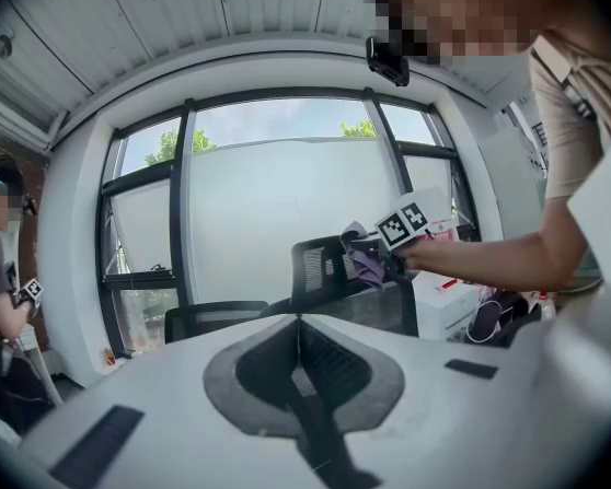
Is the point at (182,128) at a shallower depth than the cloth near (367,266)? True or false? False.
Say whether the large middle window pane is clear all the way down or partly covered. It is mostly covered by a whitish layer, with only a strip of sky and greenery visible at the top.
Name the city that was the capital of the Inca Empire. Cusco was the capital of the Inca Empire.
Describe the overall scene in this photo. This is a wide-angle view of a bright room with large dark-framed windows, dark mesh-backed chairs and a pale surface in the foreground. A person on the right reaches in with a device bearing black-and-white square markers, beside a purple cloth, while another person is partly visible at the left edge. Both people's faces are pixelated.
